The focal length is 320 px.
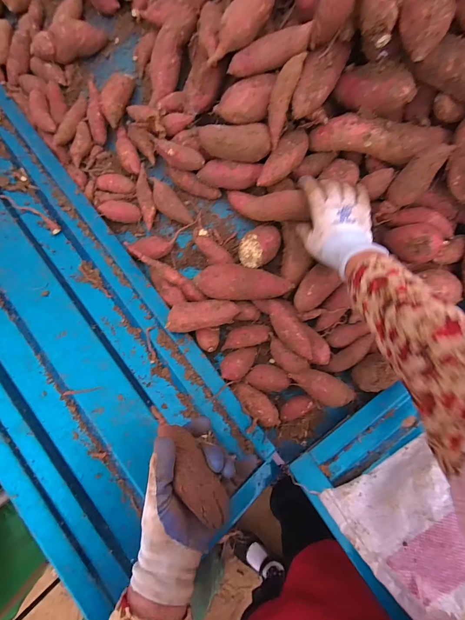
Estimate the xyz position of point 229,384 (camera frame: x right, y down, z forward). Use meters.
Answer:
(-0.005, 0.119, 0.511)

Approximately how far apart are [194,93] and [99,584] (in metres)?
0.706

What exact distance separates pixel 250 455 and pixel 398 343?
0.287 meters

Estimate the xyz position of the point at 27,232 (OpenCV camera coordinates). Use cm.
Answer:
(-33.5, -12.6, 52.2)

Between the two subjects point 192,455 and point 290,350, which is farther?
point 290,350

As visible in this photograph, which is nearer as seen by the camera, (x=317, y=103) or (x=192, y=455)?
(x=192, y=455)

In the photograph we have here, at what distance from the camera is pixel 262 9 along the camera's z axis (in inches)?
17.29

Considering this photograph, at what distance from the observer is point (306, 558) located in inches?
24.56

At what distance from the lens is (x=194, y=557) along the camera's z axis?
1.051 feet

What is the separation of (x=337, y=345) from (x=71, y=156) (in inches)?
22.17

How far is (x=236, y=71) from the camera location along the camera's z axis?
471mm

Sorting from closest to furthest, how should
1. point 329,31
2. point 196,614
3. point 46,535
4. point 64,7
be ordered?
point 46,535 < point 329,31 < point 64,7 < point 196,614

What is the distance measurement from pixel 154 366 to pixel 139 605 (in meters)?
0.284

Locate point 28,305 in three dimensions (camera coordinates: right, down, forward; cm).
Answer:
(-30.5, -0.7, 47.7)

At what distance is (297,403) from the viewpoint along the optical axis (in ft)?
1.695

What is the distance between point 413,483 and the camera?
0.420 metres

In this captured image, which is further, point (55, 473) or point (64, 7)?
point (64, 7)

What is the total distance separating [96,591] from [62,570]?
0.047m

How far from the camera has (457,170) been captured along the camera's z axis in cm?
46.8

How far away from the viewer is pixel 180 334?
516 millimetres

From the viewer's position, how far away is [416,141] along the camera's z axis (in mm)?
494

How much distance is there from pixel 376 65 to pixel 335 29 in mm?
78

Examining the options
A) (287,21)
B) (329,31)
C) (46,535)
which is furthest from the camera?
(287,21)
